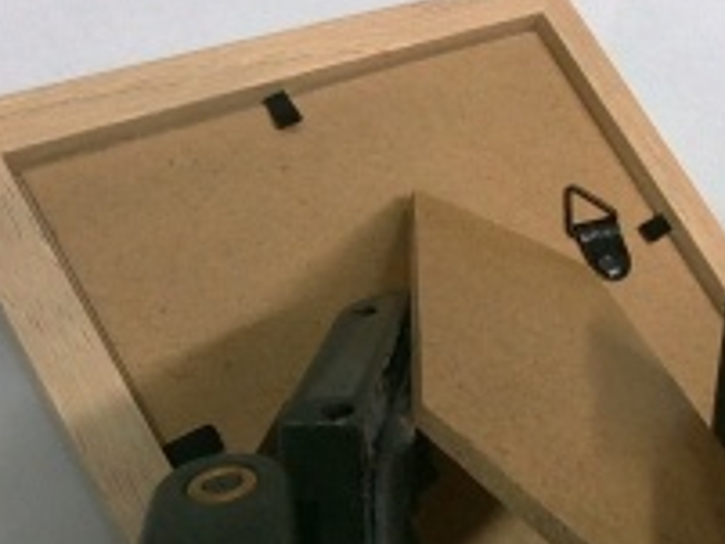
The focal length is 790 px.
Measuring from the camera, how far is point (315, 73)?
0.139m

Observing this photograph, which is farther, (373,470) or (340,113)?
(340,113)

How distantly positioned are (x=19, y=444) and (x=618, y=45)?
168 millimetres

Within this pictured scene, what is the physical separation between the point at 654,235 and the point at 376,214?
5.5 centimetres

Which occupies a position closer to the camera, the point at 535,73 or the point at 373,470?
the point at 373,470

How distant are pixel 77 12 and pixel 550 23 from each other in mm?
92

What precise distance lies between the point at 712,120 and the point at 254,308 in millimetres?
147

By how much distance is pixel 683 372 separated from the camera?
5.30 inches

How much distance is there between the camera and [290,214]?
0.130 meters

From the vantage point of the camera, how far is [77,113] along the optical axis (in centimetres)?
12.4

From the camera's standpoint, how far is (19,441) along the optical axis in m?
0.132

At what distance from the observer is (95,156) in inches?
4.95

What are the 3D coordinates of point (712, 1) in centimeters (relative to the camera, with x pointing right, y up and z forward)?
(10.5, 8.2, 22.7)

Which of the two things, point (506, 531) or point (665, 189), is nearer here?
point (506, 531)

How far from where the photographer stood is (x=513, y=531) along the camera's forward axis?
114mm

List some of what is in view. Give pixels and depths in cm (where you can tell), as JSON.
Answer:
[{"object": "brown fibreboard backing", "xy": [243, 239], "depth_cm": 12.6}, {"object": "wedge-shaped fibreboard easel stand", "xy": [550, 401], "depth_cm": 8.2}, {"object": "small black triangular hanger", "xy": [596, 228]}]

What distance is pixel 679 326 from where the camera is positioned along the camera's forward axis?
0.141 meters

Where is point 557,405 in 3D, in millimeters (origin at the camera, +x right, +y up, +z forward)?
(21, -14, 82)
